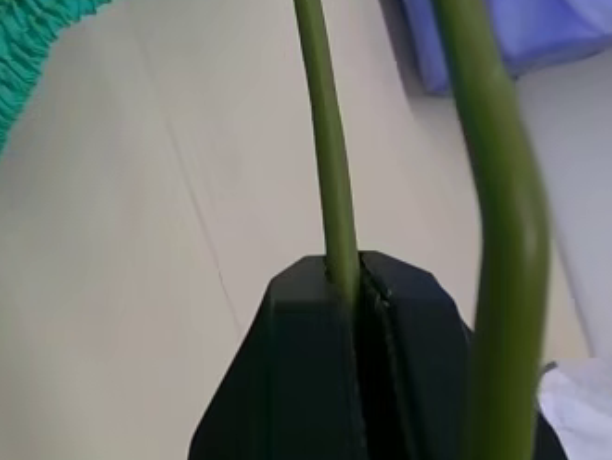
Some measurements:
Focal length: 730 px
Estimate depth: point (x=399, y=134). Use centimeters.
46.8 centimeters
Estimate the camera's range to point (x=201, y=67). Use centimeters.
32.1 centimeters
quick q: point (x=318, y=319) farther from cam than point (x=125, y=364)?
no
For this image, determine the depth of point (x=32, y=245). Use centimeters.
23.8 centimeters
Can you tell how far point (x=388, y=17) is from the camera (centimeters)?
47.9 centimeters
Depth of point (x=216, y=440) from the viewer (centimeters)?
6.5 centimeters
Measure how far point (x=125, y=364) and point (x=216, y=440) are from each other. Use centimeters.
20.7 centimeters
